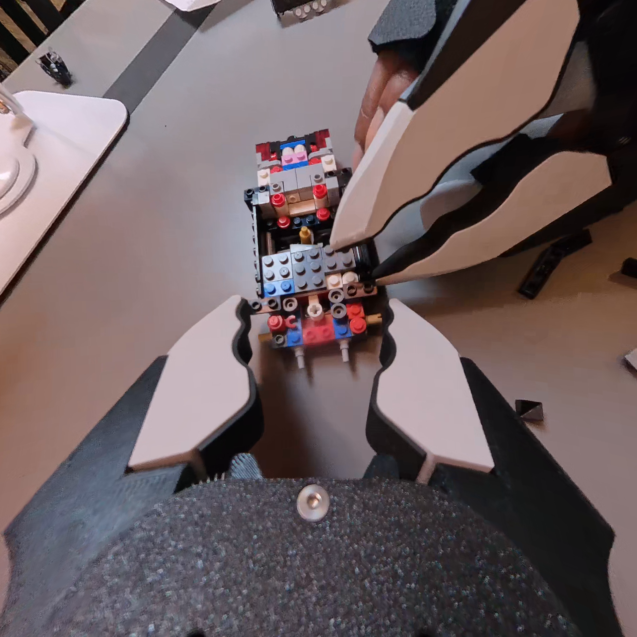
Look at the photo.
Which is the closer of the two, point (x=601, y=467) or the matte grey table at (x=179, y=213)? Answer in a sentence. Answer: Looking at point (x=601, y=467) and the matte grey table at (x=179, y=213), the camera sits closer to point (x=601, y=467).
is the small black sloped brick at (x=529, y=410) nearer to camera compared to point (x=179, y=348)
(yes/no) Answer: no
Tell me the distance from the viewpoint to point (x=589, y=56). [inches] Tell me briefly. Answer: Looking through the camera, point (x=589, y=56) is about 3.2 inches away.
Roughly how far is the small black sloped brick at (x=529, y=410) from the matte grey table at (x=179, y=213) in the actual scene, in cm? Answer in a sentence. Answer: The small black sloped brick at (x=529, y=410) and the matte grey table at (x=179, y=213) sit about 23.9 centimeters from each other.
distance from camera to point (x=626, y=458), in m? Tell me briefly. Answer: The distance between the lens and point (x=626, y=458) is 0.112 meters.
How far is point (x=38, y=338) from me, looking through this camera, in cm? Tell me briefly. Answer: The z-distance from the camera to point (x=38, y=338) is 17.5 centimeters.
